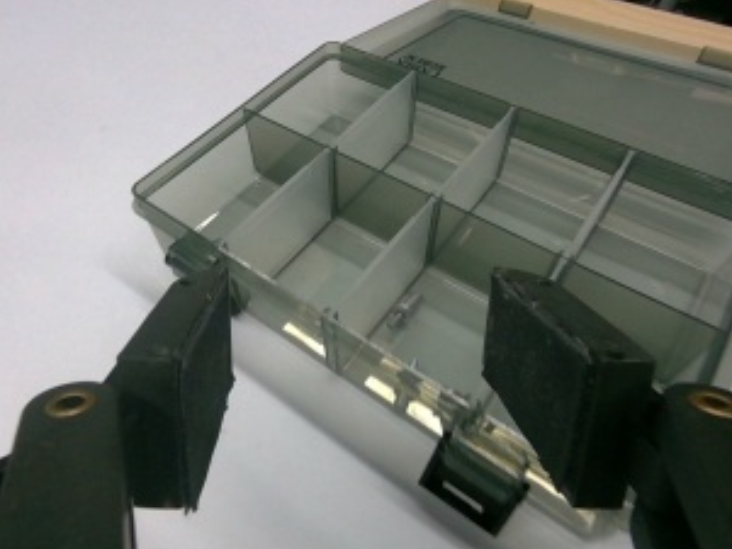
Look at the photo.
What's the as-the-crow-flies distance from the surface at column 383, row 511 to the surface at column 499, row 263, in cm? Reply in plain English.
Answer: Between the surface at column 383, row 511 and the surface at column 499, row 263, the distance is 9.4 cm.
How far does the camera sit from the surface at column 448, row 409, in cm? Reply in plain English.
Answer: Relative to the camera, the surface at column 448, row 409 sits at a depth of 15.0 cm.
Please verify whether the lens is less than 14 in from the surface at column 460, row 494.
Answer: Yep
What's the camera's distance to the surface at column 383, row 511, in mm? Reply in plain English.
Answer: The estimated depth of the surface at column 383, row 511 from the camera is 168 mm.
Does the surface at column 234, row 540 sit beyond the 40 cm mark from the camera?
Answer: Nope
